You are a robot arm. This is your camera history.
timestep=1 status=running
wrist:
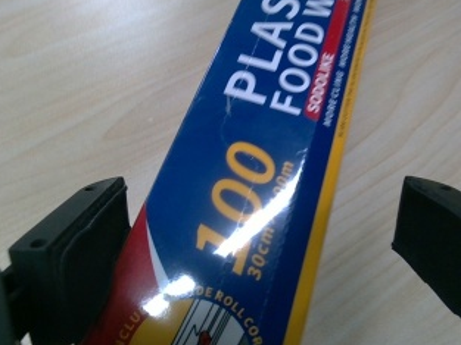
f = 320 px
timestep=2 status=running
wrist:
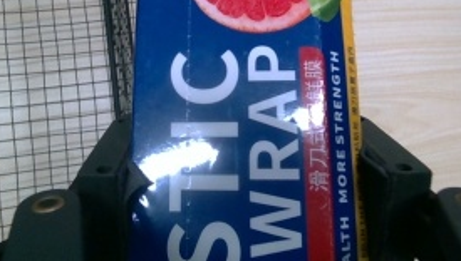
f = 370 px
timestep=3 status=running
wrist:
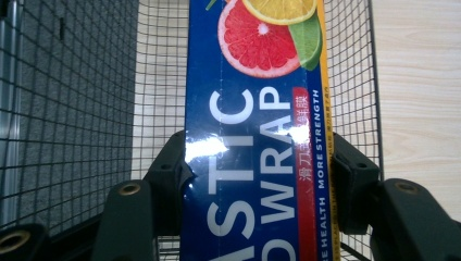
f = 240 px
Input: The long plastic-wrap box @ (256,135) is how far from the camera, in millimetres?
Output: 80 mm
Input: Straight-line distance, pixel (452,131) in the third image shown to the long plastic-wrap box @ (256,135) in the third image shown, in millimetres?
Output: 438 mm
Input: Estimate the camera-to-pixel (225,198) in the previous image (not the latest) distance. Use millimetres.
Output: 78 mm
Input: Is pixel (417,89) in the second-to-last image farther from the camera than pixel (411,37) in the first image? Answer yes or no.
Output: yes
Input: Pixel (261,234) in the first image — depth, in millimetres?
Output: 84 mm
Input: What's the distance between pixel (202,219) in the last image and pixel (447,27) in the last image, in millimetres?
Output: 508 mm
